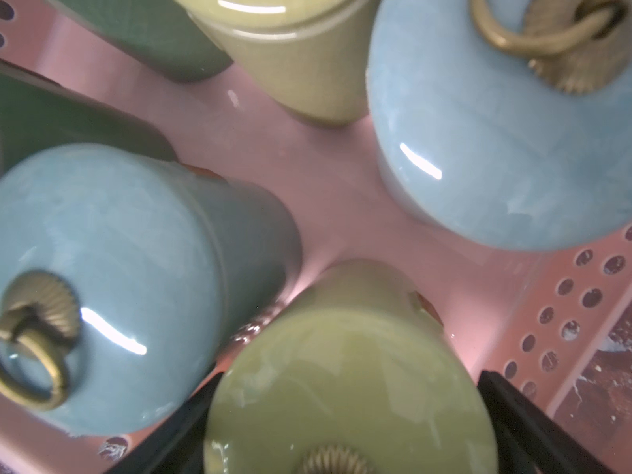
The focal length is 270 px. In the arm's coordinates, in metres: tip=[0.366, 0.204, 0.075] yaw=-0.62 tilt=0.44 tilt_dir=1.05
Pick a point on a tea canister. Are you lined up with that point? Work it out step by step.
Tea canister: pixel (137, 255)
Where the gripper would land: (357, 385)
Error right in the image ≈ -0.055 m
Error up in the image ≈ 0.046 m
Image right, in the arm's axes = (cos(yaw), sin(yaw)) = (cos(-0.62), sin(-0.62)) = (0.814, -0.581)
Image up, in the arm's axes = (-sin(yaw), cos(yaw)) = (0.581, 0.814)
Move = error right × image right + error up × image up = -0.055 × (0.814, -0.581) + 0.046 × (0.581, 0.814) = (-0.018, 0.069) m
New position = tip + move = (0.366, 0.204) + (-0.018, 0.069) = (0.348, 0.273) m
Distance to move = √((-0.018)² + 0.069²) = 0.071 m
Lined up (within 0.02 m)? 0.071 ≥ 0.02, so no
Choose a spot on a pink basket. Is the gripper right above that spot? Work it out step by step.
Pink basket: pixel (627, 361)
Where the gripper would land: (357, 385)
Error right in the image ≈ 0.147 m
Error up in the image ≈ -0.014 m (measured parallel to the ground, though from here the point appears above the landing spot)
Image right, in the arm's axes = (cos(yaw), sin(yaw)) = (cos(-0.62), sin(-0.62)) = (0.814, -0.581)
Image up, in the arm's axes = (-sin(yaw), cos(yaw)) = (0.581, 0.814)
Move = error right × image right + error up × image up = 0.147 × (0.814, -0.581) + (-0.014) × (0.581, 0.814) = (0.112, -0.097) m
New position = tip + move = (0.366, 0.204) + (0.112, -0.097) = (0.478, 0.107) m
Distance to move = √(0.112² + (-0.097)²) = 0.148 m
Lined up (within 0.02 m)? 0.148 ≥ 0.02, so no
